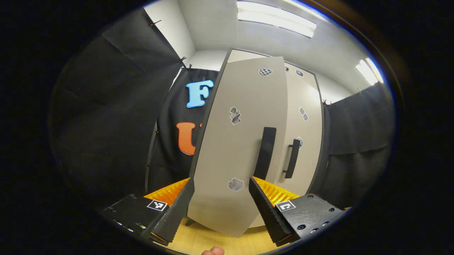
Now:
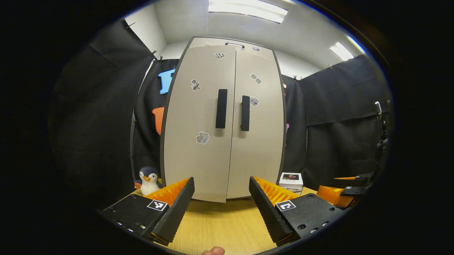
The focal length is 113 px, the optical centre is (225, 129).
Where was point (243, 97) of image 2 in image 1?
[293, 140]
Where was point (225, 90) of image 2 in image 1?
[273, 130]
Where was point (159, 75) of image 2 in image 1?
[187, 85]
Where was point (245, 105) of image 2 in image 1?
[291, 149]
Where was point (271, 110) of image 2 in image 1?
[311, 151]
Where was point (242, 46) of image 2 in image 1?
[286, 69]
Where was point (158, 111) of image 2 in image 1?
[183, 126]
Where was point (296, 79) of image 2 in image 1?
[326, 103]
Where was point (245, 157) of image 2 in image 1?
hidden
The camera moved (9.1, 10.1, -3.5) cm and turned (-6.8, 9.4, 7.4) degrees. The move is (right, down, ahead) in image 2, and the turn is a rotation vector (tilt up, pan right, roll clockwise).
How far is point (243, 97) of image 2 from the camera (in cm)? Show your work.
Same point in image 1: (293, 140)
Lens distortion: too large to triangulate
Depth ≈ 38.2 cm
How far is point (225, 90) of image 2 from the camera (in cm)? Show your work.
Same point in image 1: (273, 130)
Lens distortion: too large to triangulate
Depth ≈ 37.1 cm
